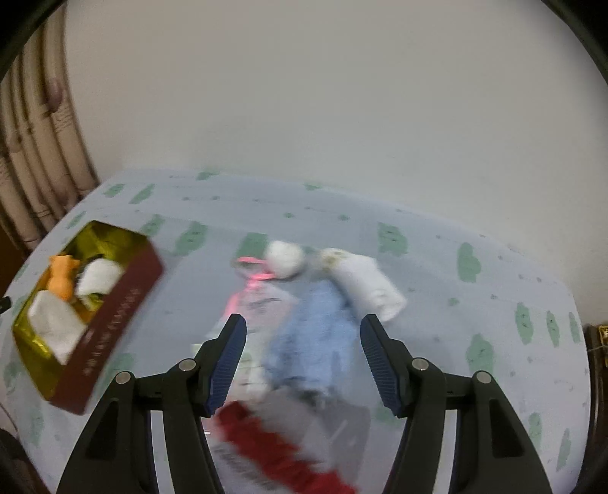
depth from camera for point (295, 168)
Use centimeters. 35.3 centimeters
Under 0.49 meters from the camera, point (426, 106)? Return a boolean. True
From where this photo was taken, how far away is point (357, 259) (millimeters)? 198 millimeters
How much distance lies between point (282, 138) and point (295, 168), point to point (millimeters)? 55 millimeters
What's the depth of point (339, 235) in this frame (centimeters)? 29.1 centimeters
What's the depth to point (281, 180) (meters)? 0.372 meters
